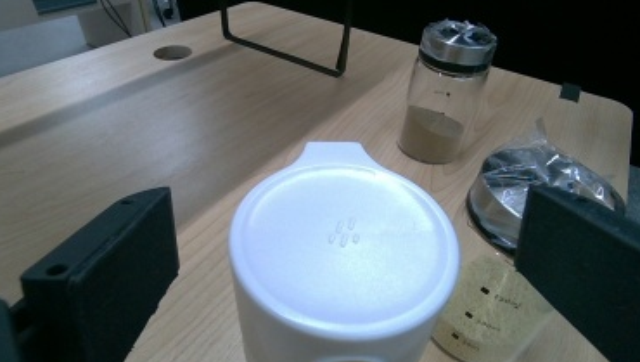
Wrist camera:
- distance from the surface at (28,179) to the surface at (623,314) (metres): 0.42
- Euclidean distance the surface at (606,246) to the surface at (30,59) (metres): 2.26
- depth offset the surface at (161,58) relative to the surface at (623,314) (metres): 0.48
- distance from the surface at (161,58) to the surface at (51,203) (metres): 0.31
- depth order the surface at (542,205) vs the surface at (30,59) - farther: surface at (30,59)
